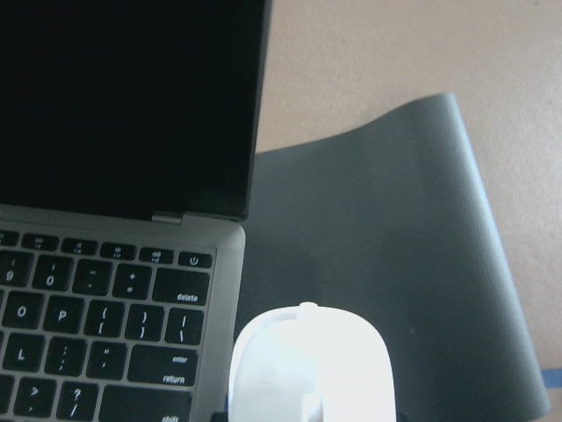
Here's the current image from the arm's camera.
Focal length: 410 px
How far does pixel x=151, y=334 sit from pixel x=460, y=75 (mm)?
237 mm

How far does pixel x=241, y=17 sit from pixel x=479, y=378 (mm)?
196 mm

How far does pixel x=443, y=82 sit from pixel x=154, y=255 (mm)?
202 mm

